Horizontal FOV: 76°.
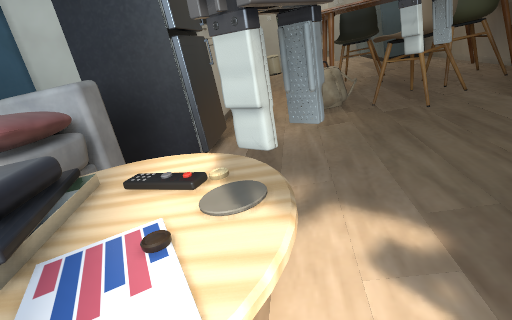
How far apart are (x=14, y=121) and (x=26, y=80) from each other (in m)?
1.479

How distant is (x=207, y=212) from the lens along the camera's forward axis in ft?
1.285

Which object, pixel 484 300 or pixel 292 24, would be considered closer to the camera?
pixel 292 24

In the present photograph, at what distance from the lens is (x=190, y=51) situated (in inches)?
78.39

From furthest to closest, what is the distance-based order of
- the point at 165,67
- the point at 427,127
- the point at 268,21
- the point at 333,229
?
the point at 268,21
the point at 165,67
the point at 427,127
the point at 333,229

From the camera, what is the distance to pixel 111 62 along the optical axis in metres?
1.909

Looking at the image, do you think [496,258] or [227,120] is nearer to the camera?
[496,258]

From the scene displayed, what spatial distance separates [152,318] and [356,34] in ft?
12.706

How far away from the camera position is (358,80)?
3.743 meters

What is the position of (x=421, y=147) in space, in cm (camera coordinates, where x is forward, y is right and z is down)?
(151.8, 76.3, -5.8)

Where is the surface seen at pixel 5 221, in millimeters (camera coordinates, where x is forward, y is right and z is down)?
(413, -314, 77)

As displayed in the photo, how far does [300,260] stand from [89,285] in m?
0.713

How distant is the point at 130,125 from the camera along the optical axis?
203.0 cm

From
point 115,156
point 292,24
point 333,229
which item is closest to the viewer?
point 292,24

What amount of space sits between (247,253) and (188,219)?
11.9cm

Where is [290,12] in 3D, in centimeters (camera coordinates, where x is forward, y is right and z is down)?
(24.1, 2.5, -10.8)

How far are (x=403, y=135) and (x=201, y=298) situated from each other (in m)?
1.690

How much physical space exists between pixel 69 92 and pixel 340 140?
134.9 centimetres

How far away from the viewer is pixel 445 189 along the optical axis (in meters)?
1.127

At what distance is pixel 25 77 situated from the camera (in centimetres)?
219.5

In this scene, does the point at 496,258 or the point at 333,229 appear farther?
the point at 333,229

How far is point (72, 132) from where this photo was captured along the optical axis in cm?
136.4

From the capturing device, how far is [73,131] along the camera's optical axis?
1362 mm
